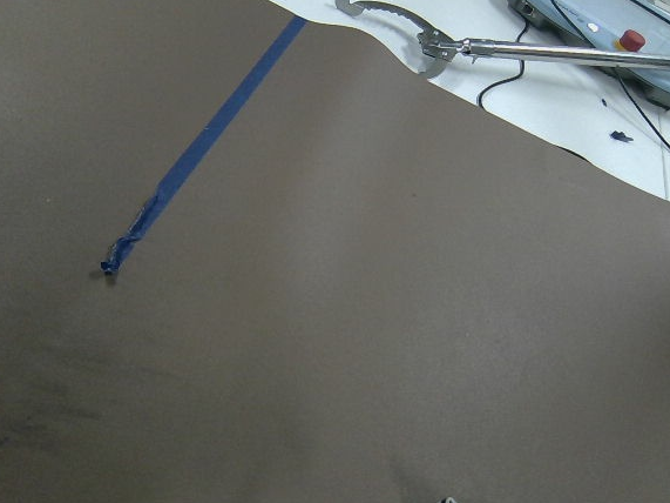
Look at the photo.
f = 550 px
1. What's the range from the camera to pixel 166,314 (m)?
Pixel 166,314 is at a depth of 0.240 m.
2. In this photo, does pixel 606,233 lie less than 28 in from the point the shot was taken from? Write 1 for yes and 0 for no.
1
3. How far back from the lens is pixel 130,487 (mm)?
The camera sees pixel 130,487 at a depth of 198 mm.
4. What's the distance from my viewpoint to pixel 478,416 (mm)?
Measured from the camera, pixel 478,416 is 259 mm away.
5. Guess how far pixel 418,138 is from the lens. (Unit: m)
In this image, the depth of pixel 418,138 is roughly 0.364 m.
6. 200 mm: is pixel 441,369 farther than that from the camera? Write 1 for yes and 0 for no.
1
